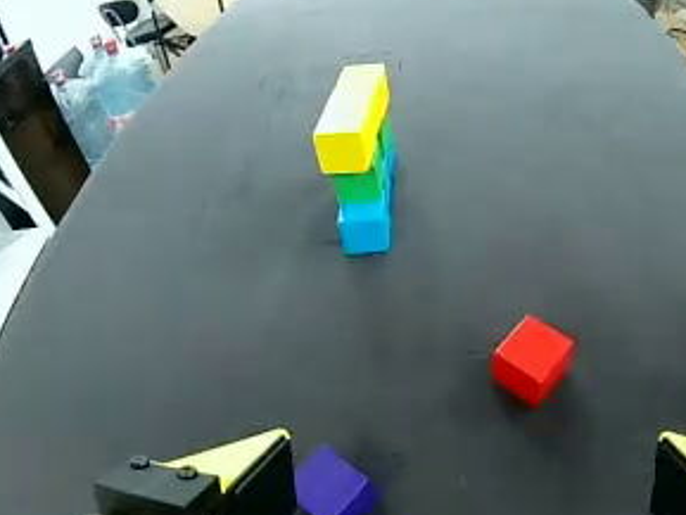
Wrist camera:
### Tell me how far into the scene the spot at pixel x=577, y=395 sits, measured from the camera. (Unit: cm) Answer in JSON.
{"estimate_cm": 24.0}

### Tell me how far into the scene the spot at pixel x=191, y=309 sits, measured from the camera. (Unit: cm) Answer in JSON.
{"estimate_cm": 34.6}

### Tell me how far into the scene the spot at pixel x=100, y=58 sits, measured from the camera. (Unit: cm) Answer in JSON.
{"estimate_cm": 195.4}

